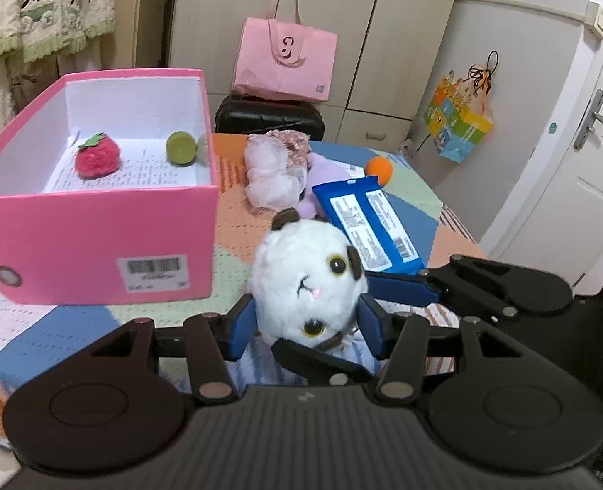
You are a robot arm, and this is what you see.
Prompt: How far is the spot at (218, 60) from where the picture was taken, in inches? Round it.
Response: around 36 in

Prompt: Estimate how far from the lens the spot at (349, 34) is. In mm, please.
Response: around 928 mm

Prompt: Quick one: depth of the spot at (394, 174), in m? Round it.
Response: around 0.48 m

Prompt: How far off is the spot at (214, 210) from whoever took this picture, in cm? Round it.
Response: around 18 cm

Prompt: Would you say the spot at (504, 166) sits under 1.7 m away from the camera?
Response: yes

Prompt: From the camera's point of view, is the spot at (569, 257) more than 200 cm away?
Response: no

